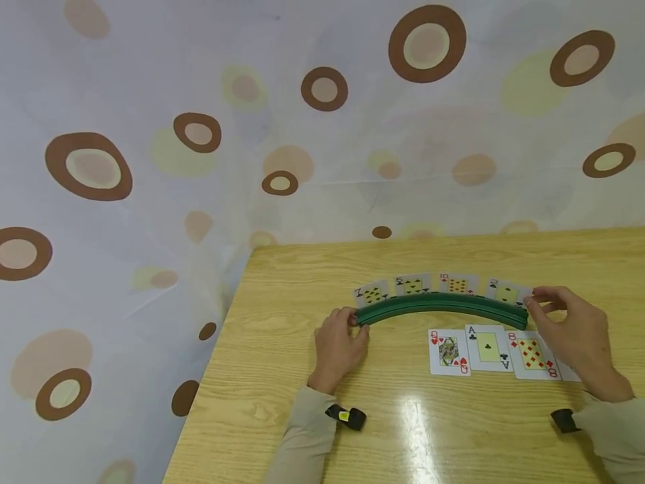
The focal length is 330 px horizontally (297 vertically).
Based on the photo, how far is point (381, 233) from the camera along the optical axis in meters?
0.75

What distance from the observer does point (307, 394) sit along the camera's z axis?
1.601ft

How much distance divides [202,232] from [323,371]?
37.2 centimetres

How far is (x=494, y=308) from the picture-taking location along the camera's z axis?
21.53 inches

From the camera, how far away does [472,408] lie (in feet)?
1.59

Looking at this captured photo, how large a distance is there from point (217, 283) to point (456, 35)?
0.64 m

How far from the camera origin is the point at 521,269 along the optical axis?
62.9 centimetres

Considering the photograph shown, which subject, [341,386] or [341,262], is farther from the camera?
[341,262]

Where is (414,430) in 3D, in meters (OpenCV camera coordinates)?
(0.137, 0.312, 0.489)

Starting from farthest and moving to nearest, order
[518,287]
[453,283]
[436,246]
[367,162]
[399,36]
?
[436,246], [367,162], [453,283], [518,287], [399,36]

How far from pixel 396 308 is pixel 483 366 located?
17.3 cm

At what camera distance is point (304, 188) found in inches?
27.21

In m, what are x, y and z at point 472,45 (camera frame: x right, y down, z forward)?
(0.200, -0.290, 0.433)

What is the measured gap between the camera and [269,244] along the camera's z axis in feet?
2.77

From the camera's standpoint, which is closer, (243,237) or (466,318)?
(466,318)

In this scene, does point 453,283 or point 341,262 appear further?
point 341,262

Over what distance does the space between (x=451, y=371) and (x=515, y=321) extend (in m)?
0.14

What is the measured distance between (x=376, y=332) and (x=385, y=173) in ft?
1.10

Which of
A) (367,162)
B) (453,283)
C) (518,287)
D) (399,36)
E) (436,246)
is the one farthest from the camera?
(436,246)

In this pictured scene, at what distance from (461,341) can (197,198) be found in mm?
550

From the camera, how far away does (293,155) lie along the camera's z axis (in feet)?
2.04

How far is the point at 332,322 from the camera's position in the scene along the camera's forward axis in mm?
585

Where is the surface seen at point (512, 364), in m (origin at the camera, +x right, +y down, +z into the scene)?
(0.303, 0.216, 0.513)
